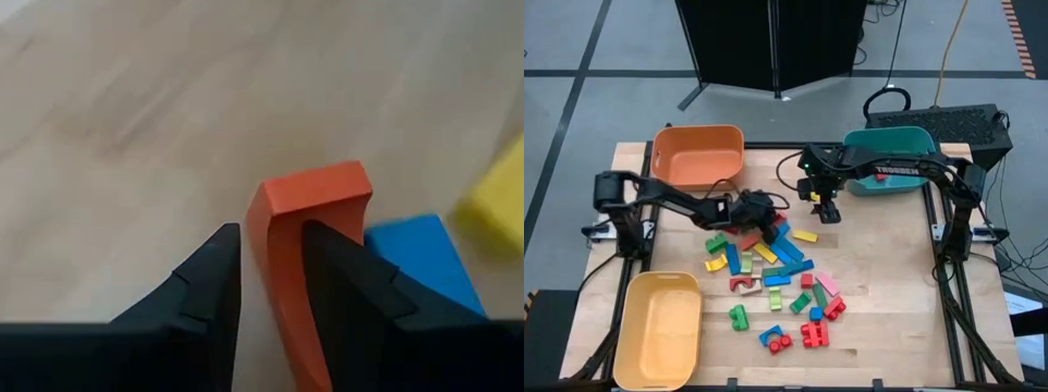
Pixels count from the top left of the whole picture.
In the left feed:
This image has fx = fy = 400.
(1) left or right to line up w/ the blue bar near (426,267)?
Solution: To center on the blue bar near (426,267), the arm must translate right.
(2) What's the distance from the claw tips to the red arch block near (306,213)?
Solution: The straight-line distance between the gripper tips and the red arch block near (306,213) is 1.6 centimetres.
